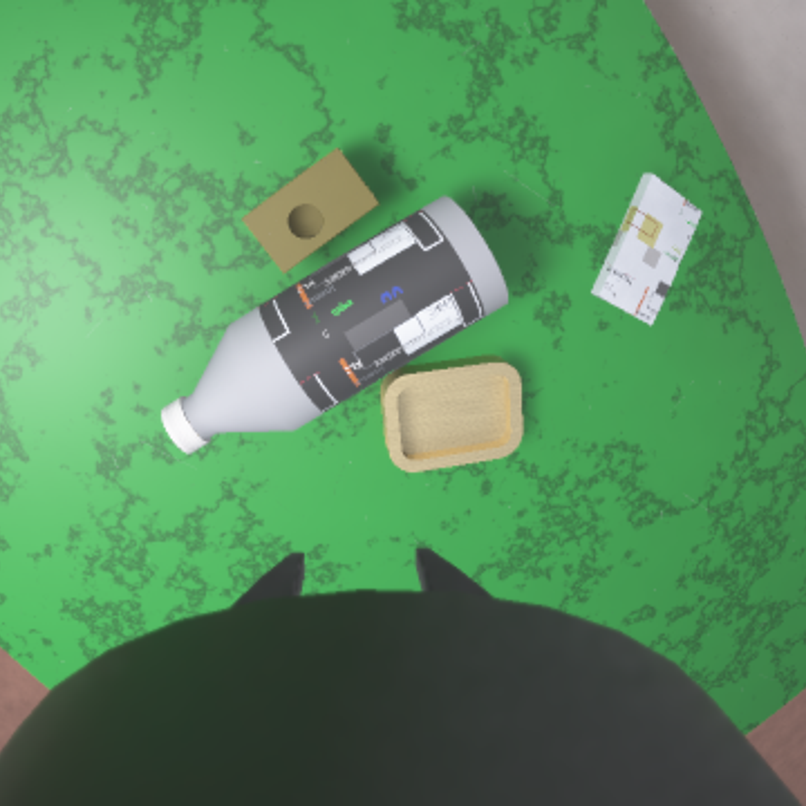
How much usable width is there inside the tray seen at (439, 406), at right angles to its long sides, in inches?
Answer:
1.9 inches.
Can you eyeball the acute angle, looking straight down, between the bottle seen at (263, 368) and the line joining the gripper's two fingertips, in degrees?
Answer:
29°.
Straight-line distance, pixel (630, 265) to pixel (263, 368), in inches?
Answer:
9.3 inches.
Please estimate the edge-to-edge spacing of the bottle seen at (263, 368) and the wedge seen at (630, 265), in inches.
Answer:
2.9 inches.
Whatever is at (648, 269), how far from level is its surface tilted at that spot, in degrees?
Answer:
13°.
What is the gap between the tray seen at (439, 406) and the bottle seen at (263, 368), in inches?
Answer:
0.6 inches.
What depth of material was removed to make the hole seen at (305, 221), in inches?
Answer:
0.4 inches.
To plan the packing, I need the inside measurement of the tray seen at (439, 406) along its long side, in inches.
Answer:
2.7 inches.
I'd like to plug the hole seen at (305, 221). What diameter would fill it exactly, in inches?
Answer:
0.7 inches.
